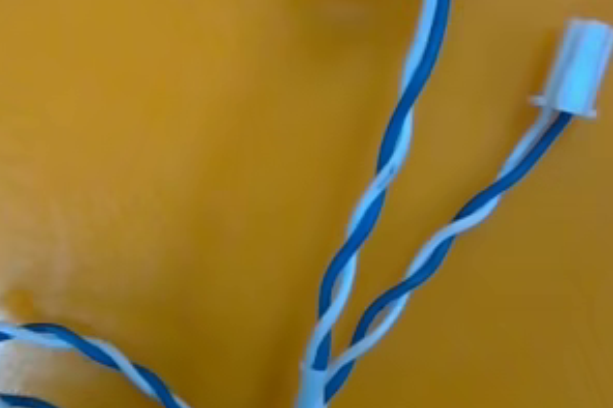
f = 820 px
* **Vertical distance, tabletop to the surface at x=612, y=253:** 0.000 m.
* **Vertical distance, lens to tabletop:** 0.085 m.
